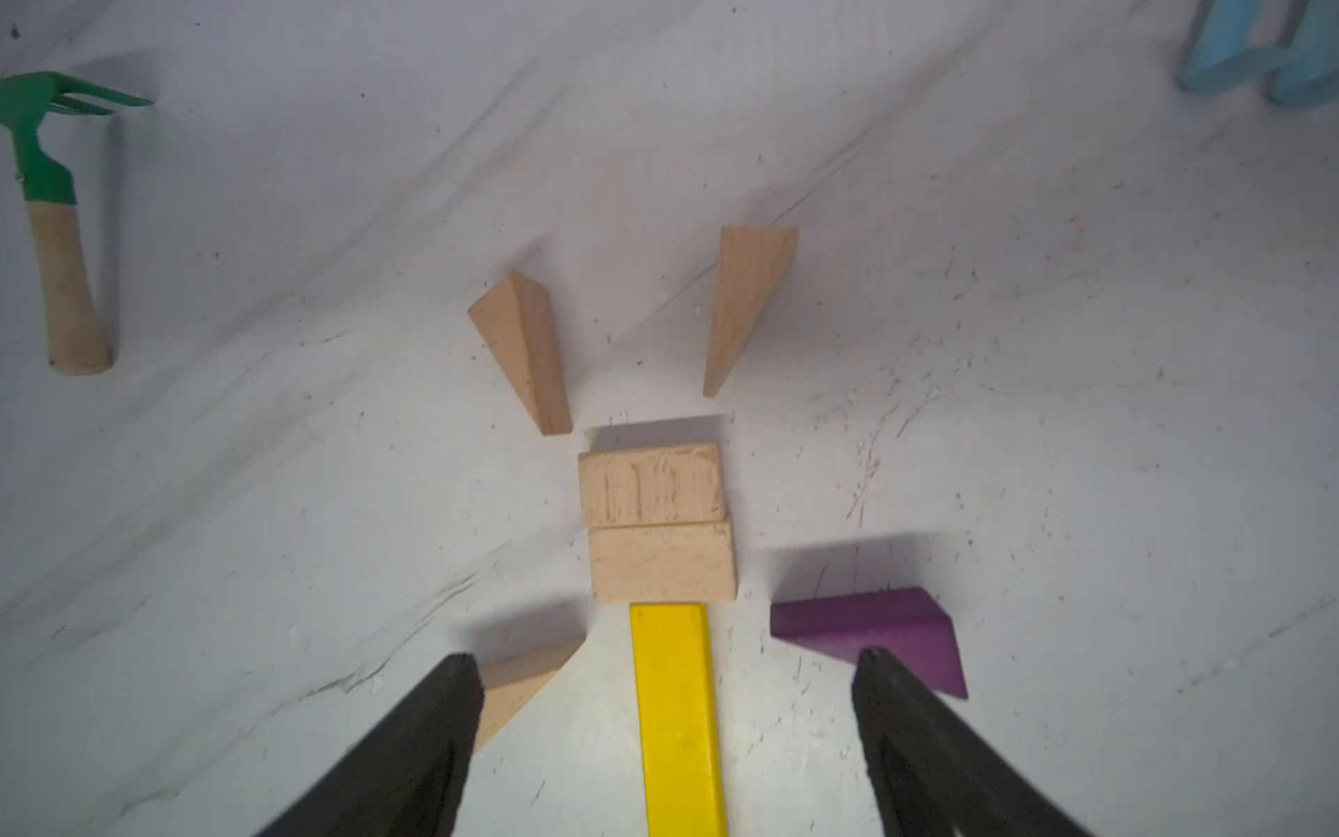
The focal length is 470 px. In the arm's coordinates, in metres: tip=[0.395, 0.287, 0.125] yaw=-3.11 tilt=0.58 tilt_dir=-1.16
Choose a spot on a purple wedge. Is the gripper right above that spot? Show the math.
Purple wedge: pixel (869, 630)
Spot straight below the gripper: (719, 566)
Gap right in the image ≈ 0.053 m
Gap up in the image ≈ -0.014 m
Image right, in the arm's axes = (cos(yaw), sin(yaw)) = (cos(-3.11), sin(-3.11)) = (-1.000, -0.032)
Image up, in the arm's axes = (-sin(yaw), cos(yaw)) = (0.032, -1.000)
Move = gap right × image right + gap up × image up = 0.053 × (-1.000, -0.032) + (-0.014) × (0.032, -1.000) = (-0.053, 0.012) m
Target = tip + move = (0.395, 0.287) + (-0.053, 0.012) = (0.342, 0.299) m
Distance to move = √((-0.053)² + 0.012²) = 0.054 m
Lined up (within 0.02 m)? 0.054 ≥ 0.02, so no
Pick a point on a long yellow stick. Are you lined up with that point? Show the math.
Long yellow stick: pixel (677, 724)
Spot straight below the gripper: (719, 566)
Gap right in the image ≈ -0.017 m
Gap up in the image ≈ -0.060 m
Image right, in the arm's axes = (cos(yaw), sin(yaw)) = (cos(-3.11), sin(-3.11)) = (-1.000, -0.032)
Image up, in the arm's axes = (-sin(yaw), cos(yaw)) = (0.032, -1.000)
Move = gap right × image right + gap up × image up = -0.017 × (-1.000, -0.032) + (-0.060) × (0.032, -1.000) = (0.015, 0.061) m
Target = tip + move = (0.395, 0.287) + (0.015, 0.061) = (0.410, 0.348) m
Distance to move = √(0.015² + 0.061²) = 0.063 m
Lined up (within 0.02 m)? 0.063 ≥ 0.02, so no
